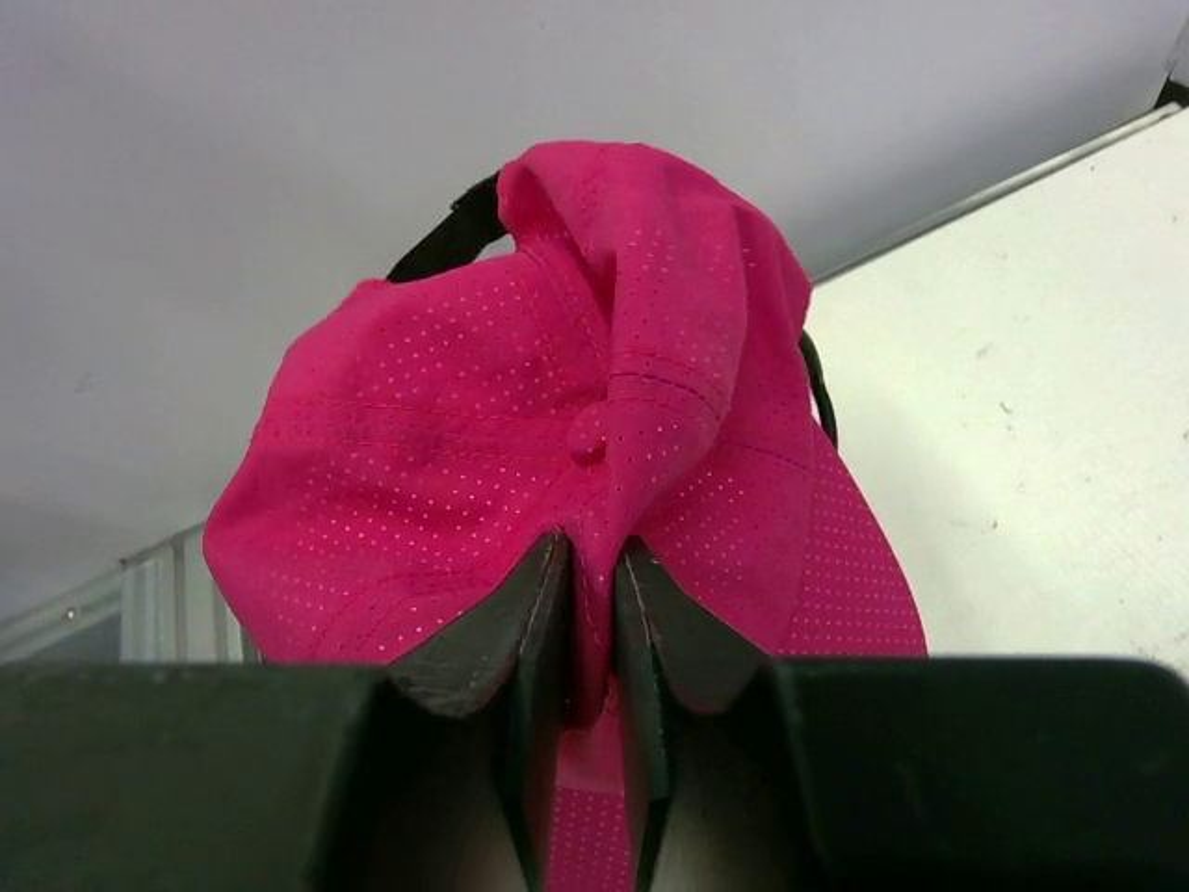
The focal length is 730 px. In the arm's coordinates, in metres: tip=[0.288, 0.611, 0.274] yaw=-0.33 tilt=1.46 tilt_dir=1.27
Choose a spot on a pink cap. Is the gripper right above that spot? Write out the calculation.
Pink cap: at (385, 428)
Where the gripper would land: (725, 762)
Gap right in the picture ≈ -0.042 m
Gap up in the picture ≈ 0.028 m
Picture right, in the arm's axes = (cos(yaw), sin(yaw)) = (cos(-0.33), sin(-0.33)) = (0.946, -0.324)
Picture up, in the arm's axes = (-sin(yaw), cos(yaw)) = (0.324, 0.946)
Move = gap right × picture right + gap up × picture up = -0.042 × (0.946, -0.324) + 0.028 × (0.324, 0.946) = (-0.031, 0.040) m
Goal = tip + move = (0.288, 0.611) + (-0.031, 0.040) = (0.257, 0.651) m
Distance to move = √((-0.031)² + 0.040²) = 0.051 m
Lined up (within 0.02 m)? 0.051 ≥ 0.02, so no
